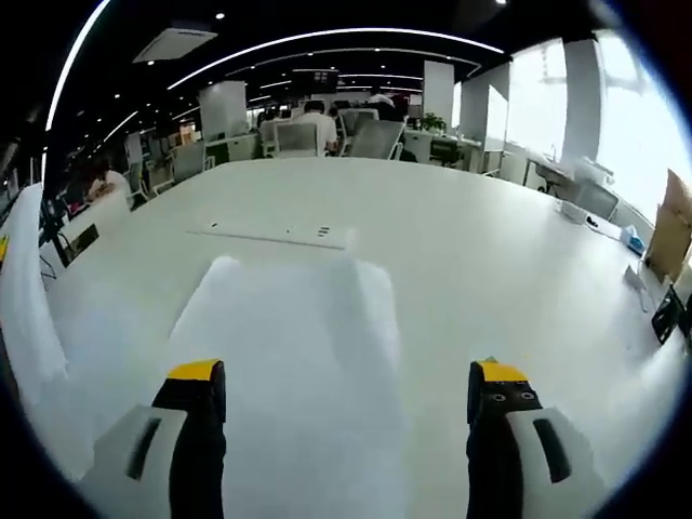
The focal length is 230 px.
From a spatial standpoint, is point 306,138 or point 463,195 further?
point 306,138

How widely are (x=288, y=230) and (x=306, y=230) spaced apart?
2.8cm

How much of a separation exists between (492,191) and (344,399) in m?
0.64

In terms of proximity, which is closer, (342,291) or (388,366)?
(388,366)

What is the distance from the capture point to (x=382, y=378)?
5.70 inches

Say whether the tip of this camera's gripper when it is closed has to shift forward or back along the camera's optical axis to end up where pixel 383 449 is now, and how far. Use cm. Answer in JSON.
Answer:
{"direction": "back", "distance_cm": 2.5}

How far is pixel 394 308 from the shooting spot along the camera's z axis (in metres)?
0.20

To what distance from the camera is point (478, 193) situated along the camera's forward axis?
0.50 metres

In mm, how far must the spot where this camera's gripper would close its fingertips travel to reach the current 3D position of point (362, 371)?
32

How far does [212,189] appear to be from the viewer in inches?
21.56

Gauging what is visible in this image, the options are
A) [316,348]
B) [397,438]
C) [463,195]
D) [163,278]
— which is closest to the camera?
[397,438]

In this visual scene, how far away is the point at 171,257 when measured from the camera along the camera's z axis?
0.28 metres

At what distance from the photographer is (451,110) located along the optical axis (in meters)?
4.08

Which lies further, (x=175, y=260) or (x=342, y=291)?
(x=175, y=260)

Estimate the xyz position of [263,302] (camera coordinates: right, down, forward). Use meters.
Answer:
(-0.080, 0.038, 0.208)

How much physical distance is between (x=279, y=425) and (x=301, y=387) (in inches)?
1.28

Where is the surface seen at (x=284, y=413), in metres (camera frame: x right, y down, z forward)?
(-0.041, 0.099, 0.122)

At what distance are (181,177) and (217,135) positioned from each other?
185.32 inches

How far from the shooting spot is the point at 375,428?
11.4cm

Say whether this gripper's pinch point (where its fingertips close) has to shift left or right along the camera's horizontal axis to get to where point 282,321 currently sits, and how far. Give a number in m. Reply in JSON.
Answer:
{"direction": "left", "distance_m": 0.067}

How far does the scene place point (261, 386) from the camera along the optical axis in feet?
0.45

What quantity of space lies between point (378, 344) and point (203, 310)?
0.17 meters

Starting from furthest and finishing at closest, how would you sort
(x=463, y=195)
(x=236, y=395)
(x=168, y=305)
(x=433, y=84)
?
(x=433, y=84), (x=463, y=195), (x=168, y=305), (x=236, y=395)

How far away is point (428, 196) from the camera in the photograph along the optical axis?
0.45 meters

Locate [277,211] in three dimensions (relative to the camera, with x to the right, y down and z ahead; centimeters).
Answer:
(-12.4, -9.2, 38.6)

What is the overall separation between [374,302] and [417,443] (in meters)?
0.13

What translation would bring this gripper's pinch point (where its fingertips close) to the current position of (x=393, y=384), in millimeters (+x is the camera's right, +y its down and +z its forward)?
(21, 29, 13)
